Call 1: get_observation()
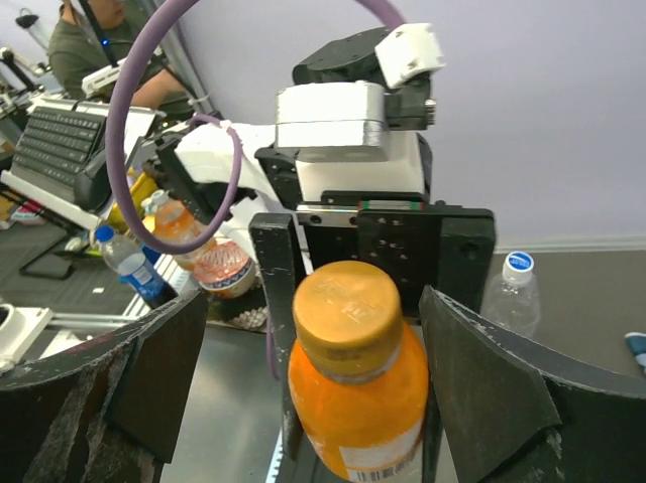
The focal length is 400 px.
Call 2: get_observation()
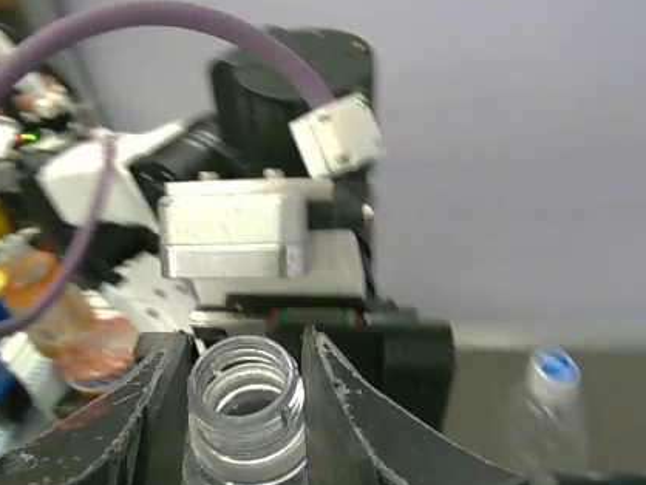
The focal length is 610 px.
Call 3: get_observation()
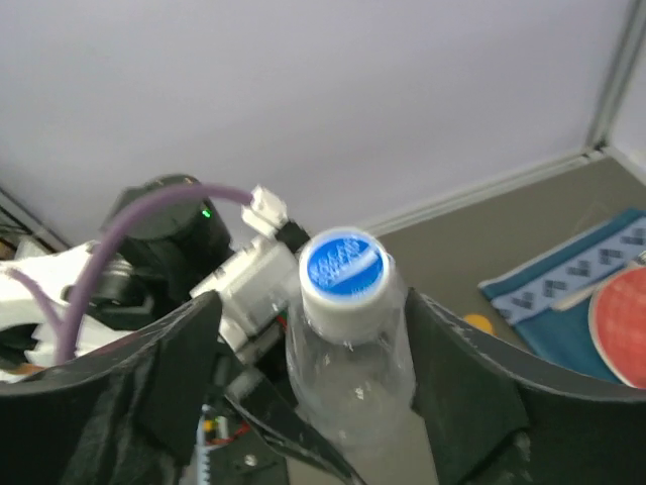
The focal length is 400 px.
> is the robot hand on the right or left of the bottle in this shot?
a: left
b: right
a
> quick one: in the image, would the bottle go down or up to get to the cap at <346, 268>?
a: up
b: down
a
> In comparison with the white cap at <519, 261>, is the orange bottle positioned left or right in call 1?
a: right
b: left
b
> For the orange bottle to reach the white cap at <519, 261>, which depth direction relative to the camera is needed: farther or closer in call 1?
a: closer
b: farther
b
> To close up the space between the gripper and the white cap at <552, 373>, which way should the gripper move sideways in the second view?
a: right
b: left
a
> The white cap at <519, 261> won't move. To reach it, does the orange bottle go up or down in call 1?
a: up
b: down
a
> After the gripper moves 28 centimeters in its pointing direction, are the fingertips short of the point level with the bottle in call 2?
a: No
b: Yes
a
